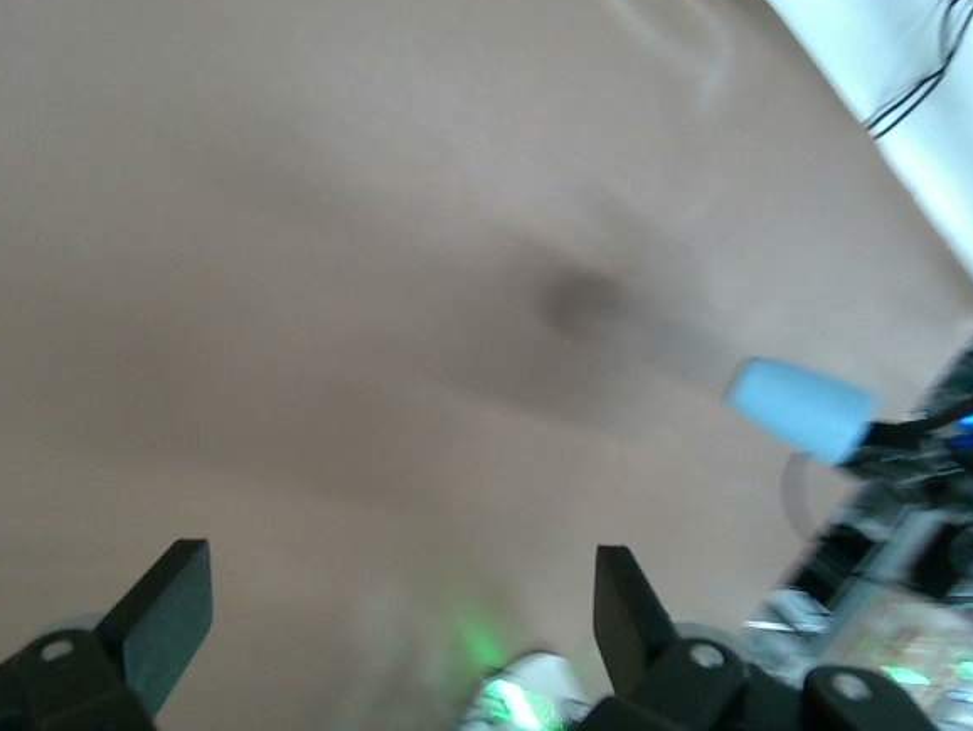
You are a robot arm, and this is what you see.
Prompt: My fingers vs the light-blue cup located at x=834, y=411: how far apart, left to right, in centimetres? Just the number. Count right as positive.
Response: +30.6

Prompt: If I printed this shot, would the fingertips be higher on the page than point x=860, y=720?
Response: yes

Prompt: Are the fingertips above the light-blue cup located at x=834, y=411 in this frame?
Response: no

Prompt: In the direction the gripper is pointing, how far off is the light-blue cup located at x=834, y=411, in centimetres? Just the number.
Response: 32.8

